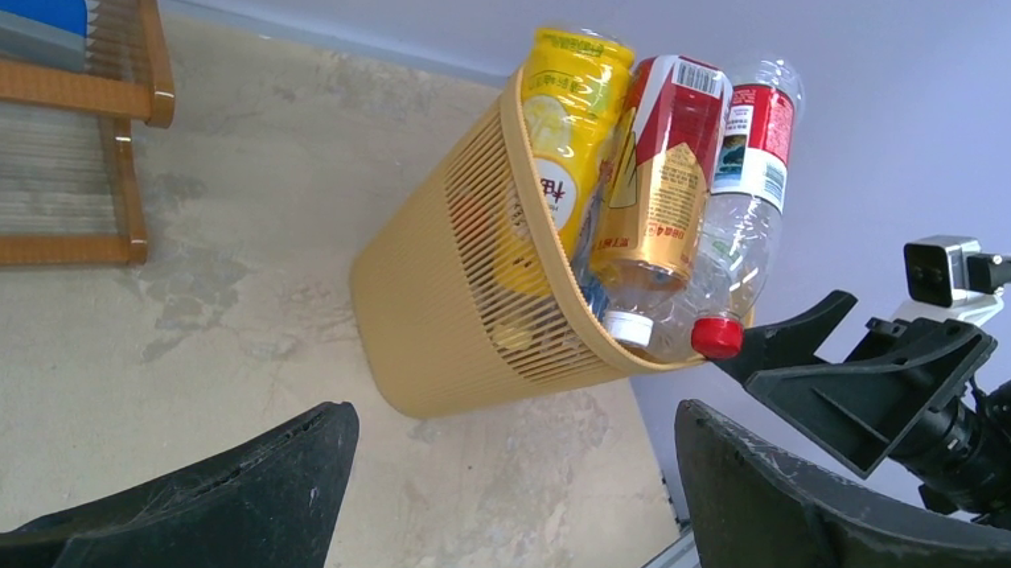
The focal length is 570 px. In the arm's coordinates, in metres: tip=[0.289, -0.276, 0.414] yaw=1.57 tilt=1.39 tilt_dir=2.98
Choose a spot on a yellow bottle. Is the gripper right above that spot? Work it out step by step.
Yellow bottle: at (578, 62)
Going straight down, the gripper lands at: (174, 542)
Error right in the picture ≈ 0.082 m
Error up in the picture ≈ 0.252 m
Picture right, in the arm's axes = (cos(yaw), sin(yaw)) = (cos(1.57), sin(1.57)) = (0.001, 1.000)
Picture up, in the arm's axes = (-sin(yaw), cos(yaw)) = (-1.000, 0.001)
Move = error right · picture right + error up · picture up = 0.082 · (0.001, 1.000) + 0.252 · (-1.000, 0.001) = (-0.252, 0.082) m
Target = tip + move = (0.289, -0.276) + (-0.252, 0.082) = (0.037, -0.194) m
Distance to move = √((-0.252)² + 0.082²) = 0.265 m
Lined up (within 0.02 m)? 0.265 ≥ 0.02, so no
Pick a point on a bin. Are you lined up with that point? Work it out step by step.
Bin: at (473, 345)
Going straight down, the gripper lands at: (174, 542)
Error right in the picture ≈ 0.132 m
Error up in the picture ≈ 0.138 m
Picture right, in the arm's axes = (cos(yaw), sin(yaw)) = (cos(1.57), sin(1.57)) = (0.001, 1.000)
Picture up, in the arm's axes = (-sin(yaw), cos(yaw)) = (-1.000, 0.001)
Move = error right · picture right + error up · picture up = 0.132 · (0.001, 1.000) + 0.138 · (-1.000, 0.001) = (-0.138, 0.132) m
Target = tip + move = (0.289, -0.276) + (-0.138, 0.132) = (0.151, -0.144) m
Distance to move = √((-0.138)² + 0.132²) = 0.191 m
Lined up (within 0.02 m)? 0.191 ≥ 0.02, so no
